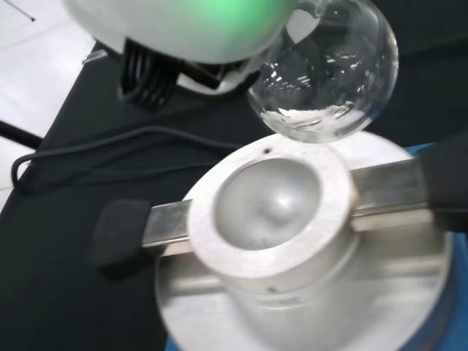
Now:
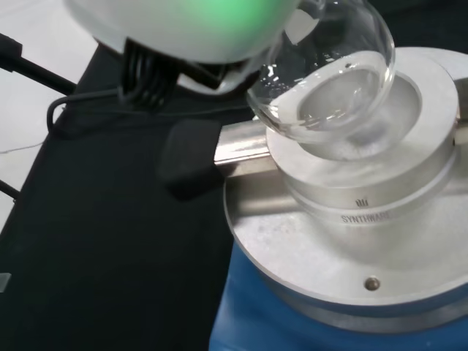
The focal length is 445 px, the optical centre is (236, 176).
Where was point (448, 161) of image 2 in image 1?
[351, 247]
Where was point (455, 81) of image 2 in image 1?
[351, 171]
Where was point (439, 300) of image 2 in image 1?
out of view
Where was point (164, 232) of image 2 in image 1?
[117, 296]
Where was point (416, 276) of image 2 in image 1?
out of view
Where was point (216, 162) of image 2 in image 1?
[143, 245]
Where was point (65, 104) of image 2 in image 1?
[30, 161]
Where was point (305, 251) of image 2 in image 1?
[225, 334]
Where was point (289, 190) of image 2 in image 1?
[213, 271]
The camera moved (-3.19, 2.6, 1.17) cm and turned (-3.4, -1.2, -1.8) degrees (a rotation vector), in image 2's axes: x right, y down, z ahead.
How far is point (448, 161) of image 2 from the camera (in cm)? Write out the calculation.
Same point in image 1: (351, 247)
Lens distortion: small
Without the rotation = (351, 247) rotated by (3.4, 1.2, 1.8) degrees = (358, 224)
Parallax in x = 358 - 448 = -90 px
Pixels from centre = 358 - 236 = 122 px
Depth = (focal length * move right - pixels from centre * move ahead) / parallax = (445 * (-3.19) - 122 * 1.17) / (-90) = (-1419.55 - 142.74) / (-90) = -1562.29 / (-90) = 17.4 cm
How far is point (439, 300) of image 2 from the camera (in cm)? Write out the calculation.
Same point in image 1: out of view, so can't triangulate
Depth by eye: about 16.4 cm
